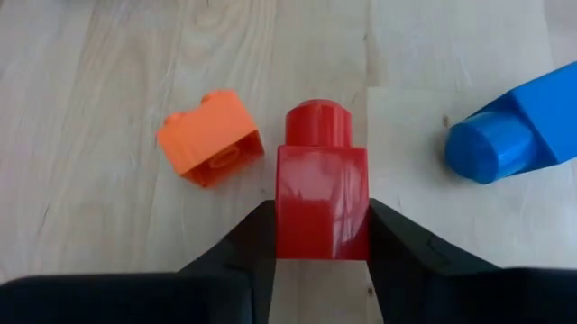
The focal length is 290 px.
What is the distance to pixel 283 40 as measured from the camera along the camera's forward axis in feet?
0.461

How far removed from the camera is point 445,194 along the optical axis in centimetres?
12.4

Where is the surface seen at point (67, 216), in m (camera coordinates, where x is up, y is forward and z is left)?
(-0.022, 0.121, 0.093)

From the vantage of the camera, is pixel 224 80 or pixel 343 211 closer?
pixel 343 211

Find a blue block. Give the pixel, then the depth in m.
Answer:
[505,135], 0.104 m

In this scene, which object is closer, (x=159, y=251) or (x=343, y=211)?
(x=343, y=211)

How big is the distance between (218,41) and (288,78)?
0.129ft

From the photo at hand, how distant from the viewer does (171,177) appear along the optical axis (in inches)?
4.93

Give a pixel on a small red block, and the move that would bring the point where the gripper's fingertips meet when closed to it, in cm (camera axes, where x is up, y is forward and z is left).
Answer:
[322,184], offset (1.2, -1.3, 0.0)

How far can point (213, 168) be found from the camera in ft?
0.403

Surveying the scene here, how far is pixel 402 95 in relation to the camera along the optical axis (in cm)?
13.4

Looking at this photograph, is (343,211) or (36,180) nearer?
(343,211)

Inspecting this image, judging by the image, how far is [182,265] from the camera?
4.61 inches

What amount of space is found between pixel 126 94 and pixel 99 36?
0.035 m

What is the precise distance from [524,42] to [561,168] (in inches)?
2.49

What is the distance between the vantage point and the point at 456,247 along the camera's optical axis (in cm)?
6.9

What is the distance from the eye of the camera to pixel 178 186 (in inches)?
4.89

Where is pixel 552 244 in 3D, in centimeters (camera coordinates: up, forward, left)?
(-3.4, 12.0, -10.9)

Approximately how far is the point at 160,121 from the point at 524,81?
0.170 m

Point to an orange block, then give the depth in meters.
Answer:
(209, 138), 0.101 meters
